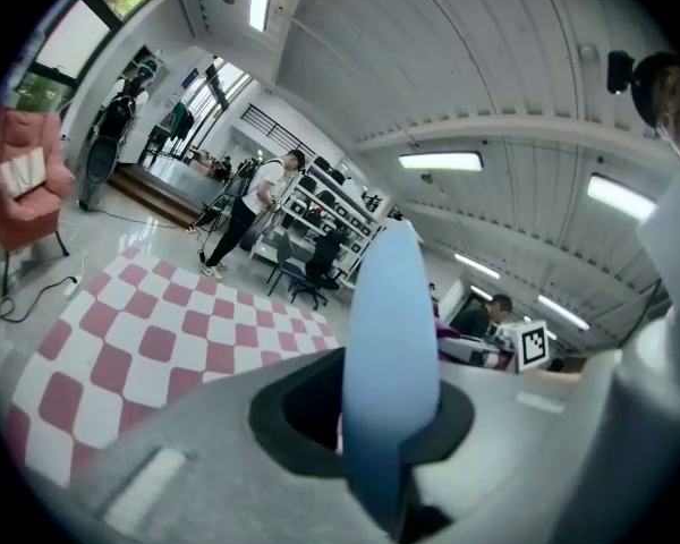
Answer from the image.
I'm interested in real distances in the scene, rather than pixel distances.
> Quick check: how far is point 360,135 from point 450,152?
185 cm
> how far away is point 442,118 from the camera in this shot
130 cm
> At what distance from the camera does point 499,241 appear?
250 cm
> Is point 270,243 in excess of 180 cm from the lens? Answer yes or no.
Yes
